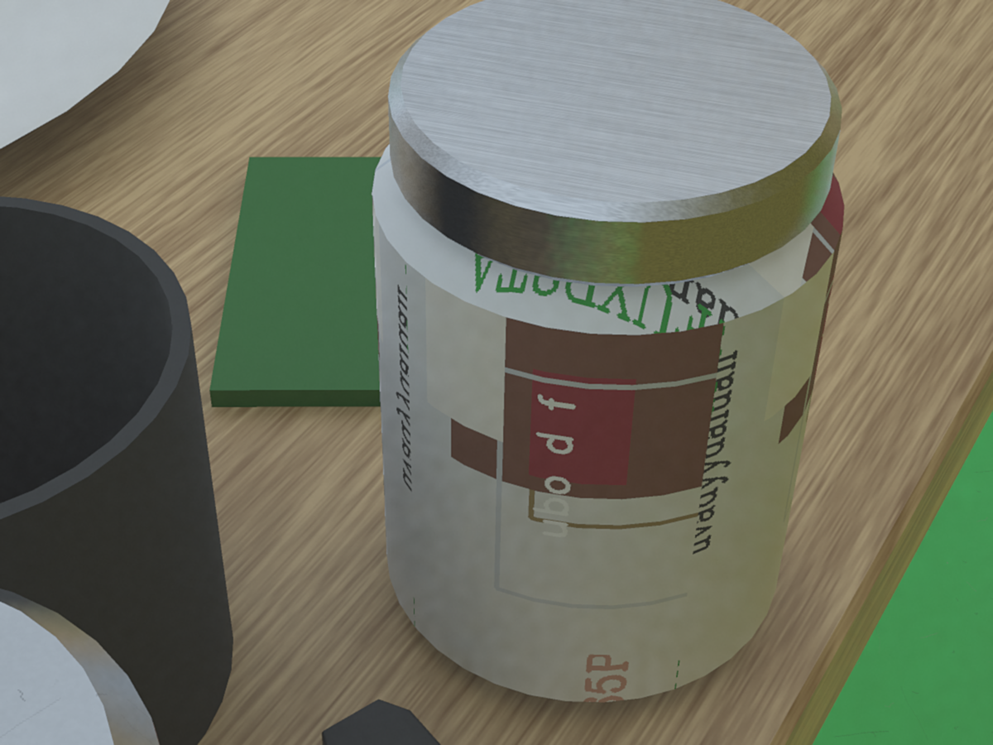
Give me the range from the camera to the jar at (599, 333). [m] Return JSON.
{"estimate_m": 0.240}
Along the viewing direction, how far away is the spot at (909, 308) (m)? Return JSON.
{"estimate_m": 0.396}
How far into the scene is the spot at (558, 40), counting from the camera (m)? Return JSON.
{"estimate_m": 0.267}
How much distance separates the camera from the spot at (459, 401) (m)? Return JSON.
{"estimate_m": 0.260}
Is it the spot at (919, 708) or the spot at (113, 416) that's closer to the camera? Return JSON.
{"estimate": "spot at (113, 416)"}
Say the depth of the spot at (901, 727). [m] Return JSON.
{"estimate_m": 1.136}
Give me the depth of the spot at (803, 330). [m] Return JSON.
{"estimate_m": 0.259}
